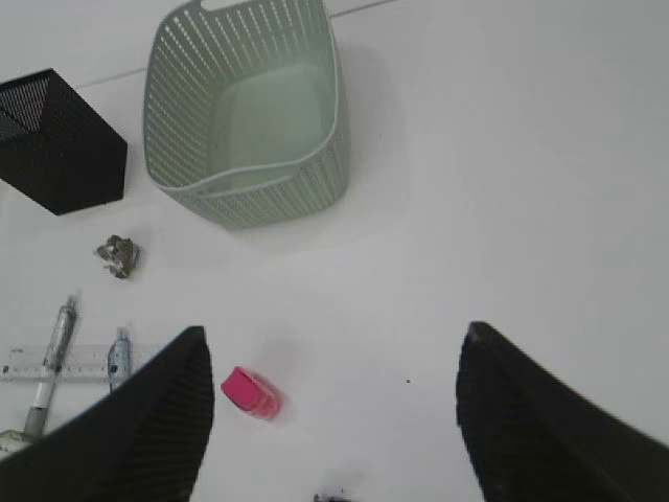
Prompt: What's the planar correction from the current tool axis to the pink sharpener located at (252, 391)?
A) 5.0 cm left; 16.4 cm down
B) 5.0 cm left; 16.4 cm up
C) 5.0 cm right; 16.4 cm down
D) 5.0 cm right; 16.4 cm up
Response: A)

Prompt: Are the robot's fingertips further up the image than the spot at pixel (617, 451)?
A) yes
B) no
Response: A)

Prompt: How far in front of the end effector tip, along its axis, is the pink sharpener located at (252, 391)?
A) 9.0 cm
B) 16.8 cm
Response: B)

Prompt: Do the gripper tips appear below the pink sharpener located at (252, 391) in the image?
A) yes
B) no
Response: B)

